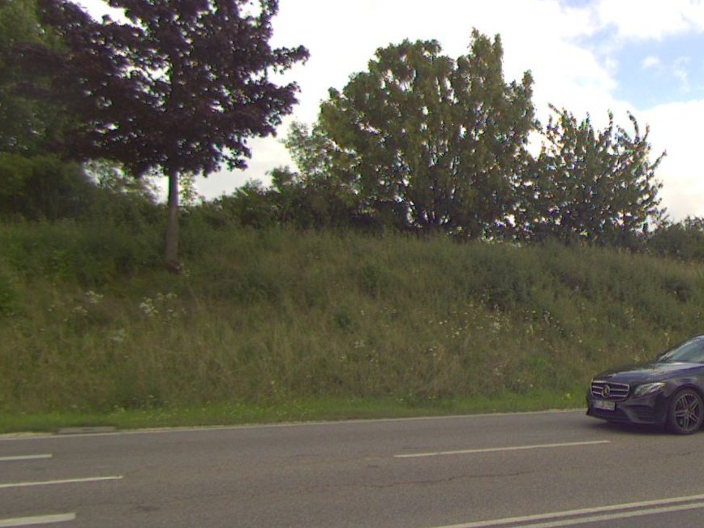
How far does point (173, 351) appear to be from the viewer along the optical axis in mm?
17140

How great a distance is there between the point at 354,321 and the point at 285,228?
5.00m

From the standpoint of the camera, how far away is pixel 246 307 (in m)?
19.4

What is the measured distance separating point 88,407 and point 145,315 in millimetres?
3441

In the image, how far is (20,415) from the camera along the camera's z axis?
1254 cm

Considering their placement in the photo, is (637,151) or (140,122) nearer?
(140,122)

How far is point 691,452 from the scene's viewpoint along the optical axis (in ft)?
28.4

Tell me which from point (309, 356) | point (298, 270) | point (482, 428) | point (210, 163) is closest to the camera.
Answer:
point (482, 428)

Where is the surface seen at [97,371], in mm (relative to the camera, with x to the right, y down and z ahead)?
(-4712, 2000, 16541)

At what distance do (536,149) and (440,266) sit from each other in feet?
29.7

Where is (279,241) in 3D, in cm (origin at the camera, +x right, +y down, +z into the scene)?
(-187, -58, 2274)

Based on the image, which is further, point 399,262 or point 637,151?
point 637,151

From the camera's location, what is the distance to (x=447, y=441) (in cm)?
984

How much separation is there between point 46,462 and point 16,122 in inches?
758

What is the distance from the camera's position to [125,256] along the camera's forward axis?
67.2 ft

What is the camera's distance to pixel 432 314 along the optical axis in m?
20.0

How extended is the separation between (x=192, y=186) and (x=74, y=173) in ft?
10.9

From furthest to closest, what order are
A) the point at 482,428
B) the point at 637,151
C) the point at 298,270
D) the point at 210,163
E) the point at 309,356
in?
1. the point at 637,151
2. the point at 298,270
3. the point at 210,163
4. the point at 309,356
5. the point at 482,428

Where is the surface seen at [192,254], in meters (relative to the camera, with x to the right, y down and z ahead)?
(-3.82, -0.20, 21.25)

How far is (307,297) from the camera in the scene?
66.1ft

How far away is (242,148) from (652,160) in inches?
695

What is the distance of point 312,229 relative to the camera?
23.2 meters

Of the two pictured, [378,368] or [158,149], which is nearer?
[378,368]
